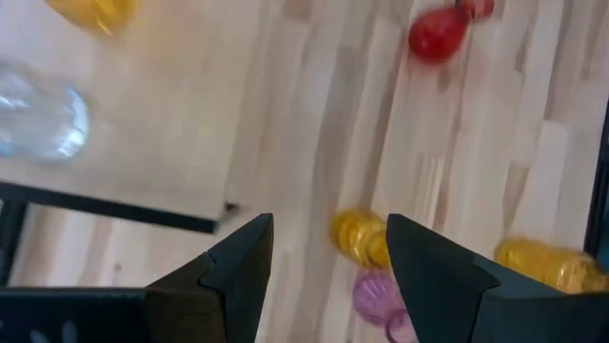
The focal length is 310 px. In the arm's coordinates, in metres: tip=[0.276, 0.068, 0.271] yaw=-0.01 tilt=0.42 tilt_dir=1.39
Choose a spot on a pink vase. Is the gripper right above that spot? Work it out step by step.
Pink vase: pixel (375, 295)
Spot straight below the gripper: (298, 203)
Error right in the image ~ 0.083 m
Error up in the image ~ -0.103 m
Image right, in the arm's axes = (cos(yaw), sin(yaw)) = (cos(-0.01), sin(-0.01)) = (1.000, -0.010)
Image up, in the arm's axes = (-sin(yaw), cos(yaw)) = (0.010, 1.000)
Move = error right * image right + error up * image up = 0.083 * (1.000, -0.010) + (-0.103) * (0.010, 1.000) = (0.082, -0.104) m
Goal = tip + move = (0.276, 0.068) + (0.082, -0.104) = (0.358, -0.036) m
Length of the move = sqrt(0.082**2 + (-0.104)**2) = 0.132 m
Lined up (within 0.02 m)? 0.132 >= 0.02, so no
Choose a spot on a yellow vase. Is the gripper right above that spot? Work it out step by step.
Yellow vase: pixel (360, 237)
Spot straight below the gripper: (298, 203)
Error right in the image ~ 0.058 m
Error up in the image ~ -0.032 m
Image right, in the arm's axes = (cos(yaw), sin(yaw)) = (cos(-0.01), sin(-0.01)) = (1.000, -0.010)
Image up, in the arm's axes = (-sin(yaw), cos(yaw)) = (0.010, 1.000)
Move = error right * image right + error up * image up = 0.058 * (1.000, -0.010) + (-0.032) * (0.010, 1.000) = (0.058, -0.033) m
Goal = tip + move = (0.276, 0.068) + (0.058, -0.033) = (0.334, 0.035) m
Length of the move = sqrt(0.058**2 + (-0.033)**2) = 0.067 m
Lined up (within 0.02 m)? 0.067 >= 0.02, so no
